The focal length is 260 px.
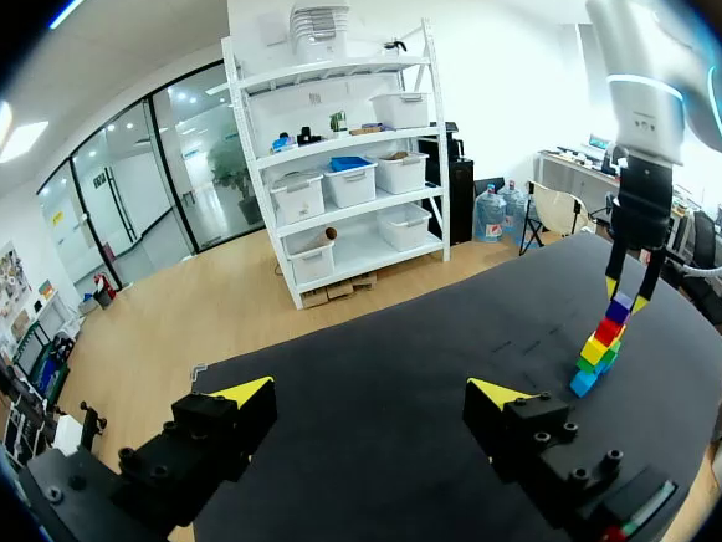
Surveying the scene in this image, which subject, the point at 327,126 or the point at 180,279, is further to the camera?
the point at 180,279

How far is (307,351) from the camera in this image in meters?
0.429

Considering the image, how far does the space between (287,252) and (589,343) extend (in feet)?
5.019

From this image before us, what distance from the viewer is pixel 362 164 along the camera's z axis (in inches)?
60.11

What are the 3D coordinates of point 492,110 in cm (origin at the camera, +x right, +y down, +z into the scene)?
(119.3, -151.3, 186.0)

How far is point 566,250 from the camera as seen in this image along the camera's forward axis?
56.9 centimetres

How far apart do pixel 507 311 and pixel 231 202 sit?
3.002m

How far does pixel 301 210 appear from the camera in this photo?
1411mm

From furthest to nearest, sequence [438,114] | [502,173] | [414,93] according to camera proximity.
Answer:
[502,173]
[438,114]
[414,93]

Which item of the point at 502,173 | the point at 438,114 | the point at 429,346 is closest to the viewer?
the point at 429,346

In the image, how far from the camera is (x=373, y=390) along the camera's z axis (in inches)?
13.69

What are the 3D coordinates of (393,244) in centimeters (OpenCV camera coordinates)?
(22.2, -18.5, 179.2)

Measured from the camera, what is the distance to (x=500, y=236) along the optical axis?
2.010m

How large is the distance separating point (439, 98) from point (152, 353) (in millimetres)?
2608

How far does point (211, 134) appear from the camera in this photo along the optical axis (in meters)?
2.207

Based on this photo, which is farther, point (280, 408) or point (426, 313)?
point (426, 313)

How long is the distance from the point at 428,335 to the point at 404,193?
1289 millimetres

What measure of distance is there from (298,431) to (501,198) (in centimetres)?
215.3

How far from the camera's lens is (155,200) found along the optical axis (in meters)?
2.406

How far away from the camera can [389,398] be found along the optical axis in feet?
1.094

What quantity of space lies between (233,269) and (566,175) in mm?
3448

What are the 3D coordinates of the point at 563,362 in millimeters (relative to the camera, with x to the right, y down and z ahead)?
(328, 143, 310)

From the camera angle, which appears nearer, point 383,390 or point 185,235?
point 383,390
